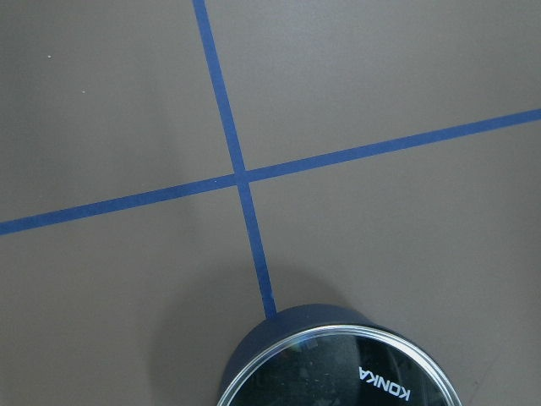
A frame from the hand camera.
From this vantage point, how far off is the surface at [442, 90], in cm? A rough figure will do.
35 cm

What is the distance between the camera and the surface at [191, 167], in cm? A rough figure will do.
33 cm

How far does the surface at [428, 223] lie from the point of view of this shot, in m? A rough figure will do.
0.35 m

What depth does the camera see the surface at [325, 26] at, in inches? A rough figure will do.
14 in

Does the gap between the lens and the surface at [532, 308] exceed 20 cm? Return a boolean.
true

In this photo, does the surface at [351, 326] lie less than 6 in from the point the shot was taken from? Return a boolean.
false

